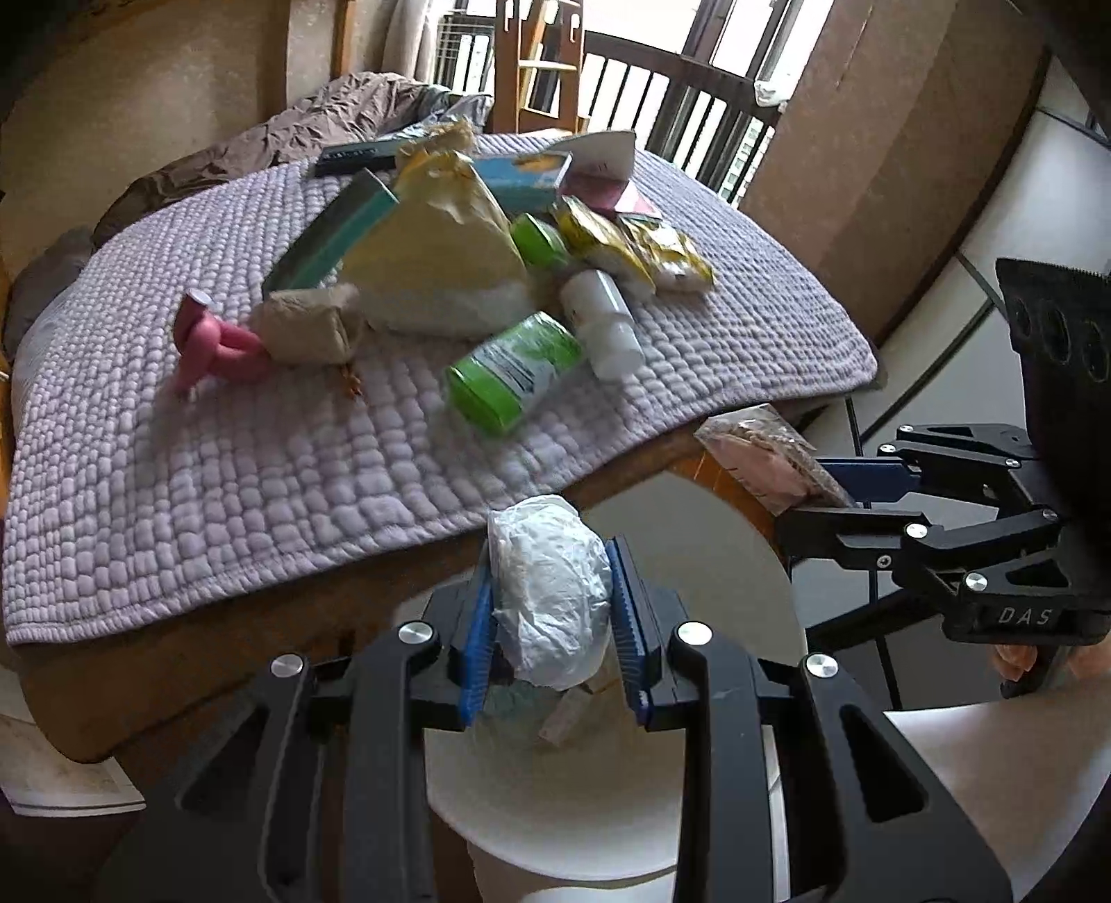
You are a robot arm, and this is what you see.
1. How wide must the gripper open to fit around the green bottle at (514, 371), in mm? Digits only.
33
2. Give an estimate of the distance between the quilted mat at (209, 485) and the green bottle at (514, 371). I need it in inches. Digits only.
5.5
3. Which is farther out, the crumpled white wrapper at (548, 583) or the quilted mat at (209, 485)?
quilted mat
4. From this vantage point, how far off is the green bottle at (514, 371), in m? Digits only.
0.171
